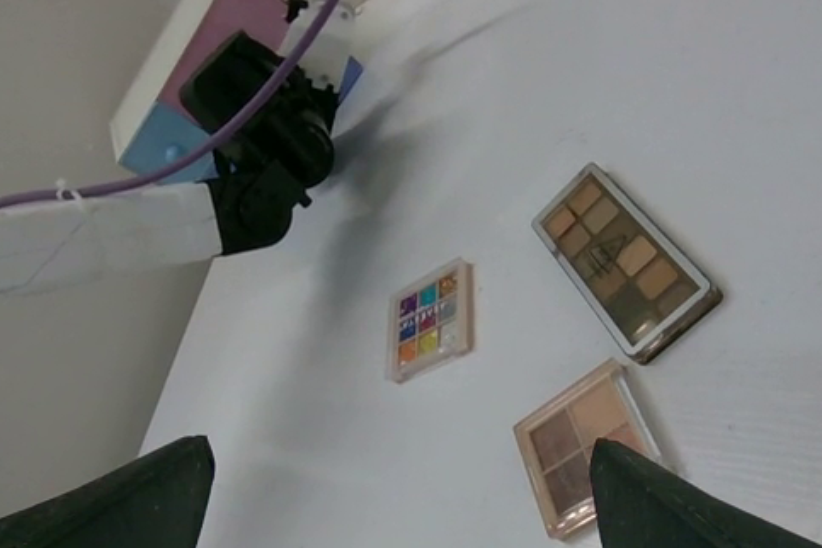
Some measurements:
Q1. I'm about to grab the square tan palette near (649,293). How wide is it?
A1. 5.0 cm

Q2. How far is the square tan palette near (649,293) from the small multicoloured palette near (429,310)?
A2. 16.9 cm

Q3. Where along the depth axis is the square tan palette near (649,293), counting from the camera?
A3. 33.6 cm

